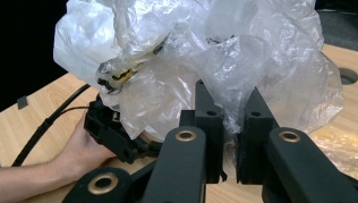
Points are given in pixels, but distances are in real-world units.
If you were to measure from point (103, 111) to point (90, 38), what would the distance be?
0.515 ft

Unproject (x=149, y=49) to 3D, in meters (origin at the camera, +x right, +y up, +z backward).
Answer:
(-0.014, 0.024, -0.114)

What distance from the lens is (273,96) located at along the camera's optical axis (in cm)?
10.8

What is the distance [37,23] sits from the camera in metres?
1.375

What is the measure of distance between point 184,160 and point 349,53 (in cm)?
52.2

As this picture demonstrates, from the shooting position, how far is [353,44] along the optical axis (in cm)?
140.1

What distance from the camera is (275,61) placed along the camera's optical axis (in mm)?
103

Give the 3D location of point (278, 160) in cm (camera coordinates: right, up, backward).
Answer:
(2.7, -1.6, -6.5)

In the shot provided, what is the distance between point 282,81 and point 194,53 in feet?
0.134

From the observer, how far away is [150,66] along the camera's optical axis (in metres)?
0.124

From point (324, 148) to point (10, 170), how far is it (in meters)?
0.420

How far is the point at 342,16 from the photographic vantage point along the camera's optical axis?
5.367ft

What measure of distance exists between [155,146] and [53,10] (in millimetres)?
1350

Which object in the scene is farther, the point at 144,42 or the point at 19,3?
the point at 19,3

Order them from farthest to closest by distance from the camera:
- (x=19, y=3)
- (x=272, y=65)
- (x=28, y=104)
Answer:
(x=19, y=3) > (x=28, y=104) > (x=272, y=65)

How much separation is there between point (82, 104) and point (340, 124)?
19.09 inches

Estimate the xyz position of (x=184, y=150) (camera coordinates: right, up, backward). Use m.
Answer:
(0.002, -0.013, -0.067)

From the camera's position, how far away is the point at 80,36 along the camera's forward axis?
8.00 inches

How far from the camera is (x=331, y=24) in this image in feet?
5.242

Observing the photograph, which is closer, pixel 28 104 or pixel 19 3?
pixel 28 104

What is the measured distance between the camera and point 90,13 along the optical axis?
216 millimetres

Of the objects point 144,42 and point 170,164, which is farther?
point 144,42

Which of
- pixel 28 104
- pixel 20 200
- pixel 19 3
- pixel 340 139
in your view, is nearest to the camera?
pixel 340 139
